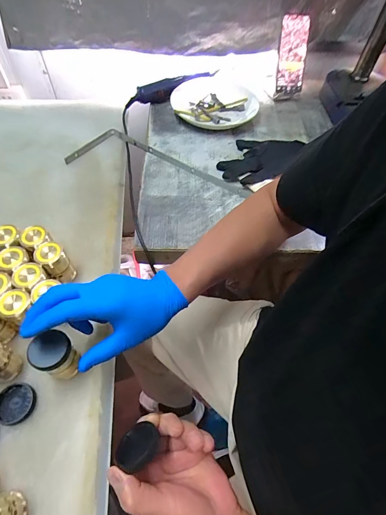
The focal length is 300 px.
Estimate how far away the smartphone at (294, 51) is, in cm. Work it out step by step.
Edge pixels: (297, 13), (286, 98)
True size across the line of sight ≈ 19.5 cm
Size in the image = √((297 − 286)² + (98 − 13)²) = 86 px
Distance = focal length × true size ÷ size in the image = 300 × 19.5 ÷ 86 = 68.0 cm
